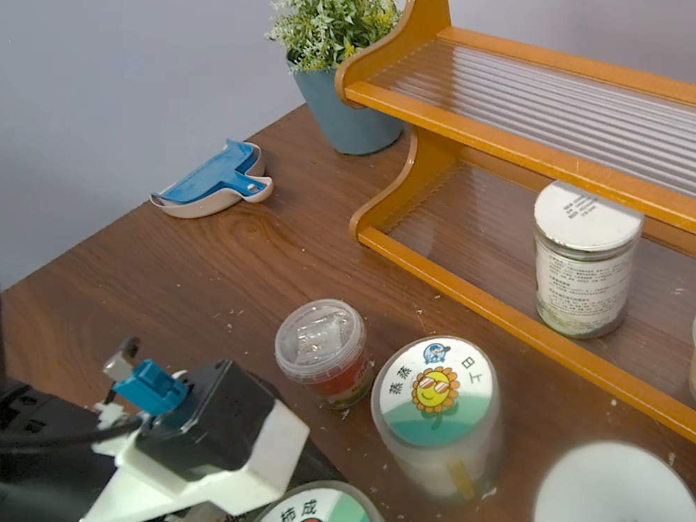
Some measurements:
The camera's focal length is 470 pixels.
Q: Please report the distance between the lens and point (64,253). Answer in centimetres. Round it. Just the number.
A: 77
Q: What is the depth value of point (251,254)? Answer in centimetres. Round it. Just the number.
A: 62
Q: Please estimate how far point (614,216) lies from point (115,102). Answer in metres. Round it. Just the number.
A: 0.64
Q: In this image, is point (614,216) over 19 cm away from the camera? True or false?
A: true
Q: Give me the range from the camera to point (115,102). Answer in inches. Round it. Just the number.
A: 28
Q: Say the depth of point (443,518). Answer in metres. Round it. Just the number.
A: 0.33
